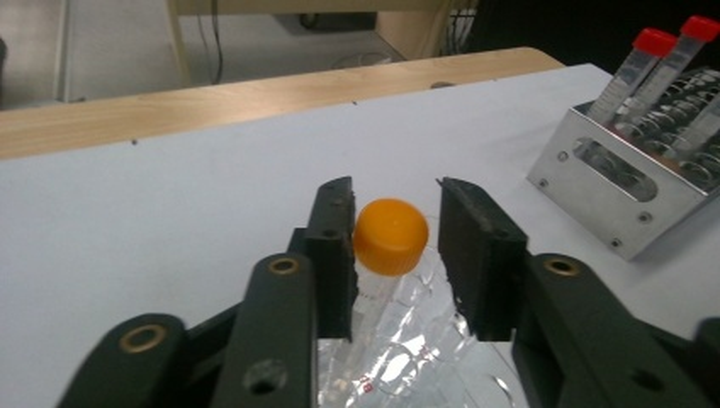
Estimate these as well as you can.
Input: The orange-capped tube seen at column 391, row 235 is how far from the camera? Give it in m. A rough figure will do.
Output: 0.09 meters
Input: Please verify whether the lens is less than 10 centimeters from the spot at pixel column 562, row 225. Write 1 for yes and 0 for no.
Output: 0
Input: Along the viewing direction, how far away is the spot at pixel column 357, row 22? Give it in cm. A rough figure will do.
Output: 235 centimeters
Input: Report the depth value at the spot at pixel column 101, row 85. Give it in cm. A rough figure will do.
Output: 150 centimeters
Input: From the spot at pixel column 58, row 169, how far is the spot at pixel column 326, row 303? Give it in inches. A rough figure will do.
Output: 11 inches
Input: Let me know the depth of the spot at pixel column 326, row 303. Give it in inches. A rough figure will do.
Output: 3 inches
